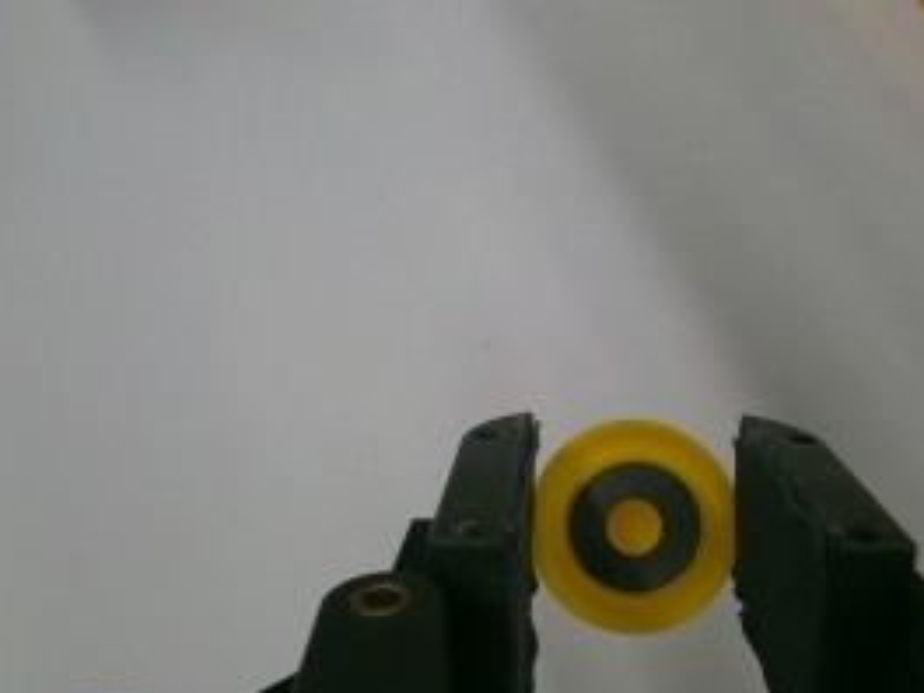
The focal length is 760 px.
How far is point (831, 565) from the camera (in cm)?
6.9
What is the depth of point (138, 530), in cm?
16.0
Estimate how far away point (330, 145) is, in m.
0.200
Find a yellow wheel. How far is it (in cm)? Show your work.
Location: (635, 509)
Edge pixels: (633, 421), (633, 631)
Span in pixels = 631 - 421 = 210 px
Real span ~ 2.4 cm
Depth = focal length * real span / span in pixels = 760 * 2.4 / 210 = 8.7 cm
